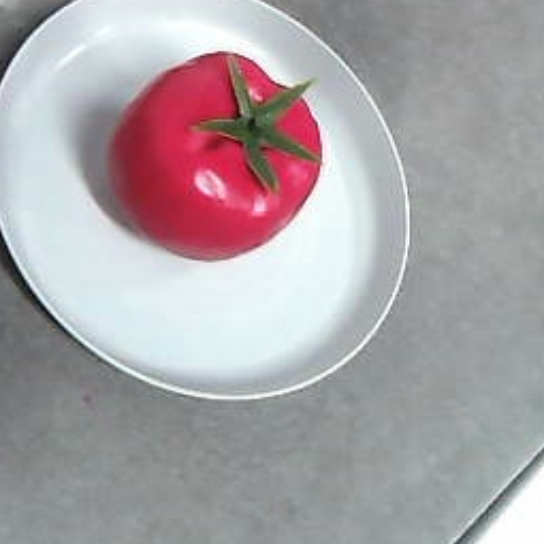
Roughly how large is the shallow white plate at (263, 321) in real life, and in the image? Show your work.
Physical size ~ 18.8 cm
Opposite edges: (38, 29), (358, 349)
Size in pixels = sqrt((358 - 38)**2 + (349 - 29)**2) = 453 px
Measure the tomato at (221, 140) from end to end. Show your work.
Physical size ~ 8.0 cm
Opposite edges: (177, 250), (254, 62)
Size in pixels = sqrt((254 - 177)**2 + (250 - 62)**2) = 203 px
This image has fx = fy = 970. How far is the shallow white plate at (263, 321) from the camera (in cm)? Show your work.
Distance from the camera = focal length * physical size / size in pixels = 970 * 18.8 / 453 = 40.3 cm
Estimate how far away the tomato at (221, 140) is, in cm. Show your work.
Distance from the camera = focal length * physical size / size in pixels = 970 * 8.0 / 203 = 38.2 cm
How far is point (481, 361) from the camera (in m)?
0.460
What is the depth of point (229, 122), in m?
0.365
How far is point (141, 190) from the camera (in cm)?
36.9
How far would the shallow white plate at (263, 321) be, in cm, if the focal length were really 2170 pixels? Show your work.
Distance from the camera = focal length * physical size / size in pixels = 2170 * 18.8 / 453 = 90.1 cm
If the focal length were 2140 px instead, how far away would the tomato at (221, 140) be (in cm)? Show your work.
Distance from the camera = focal length * physical size / size in pixels = 2140 * 8.0 / 203 = 84.3 cm
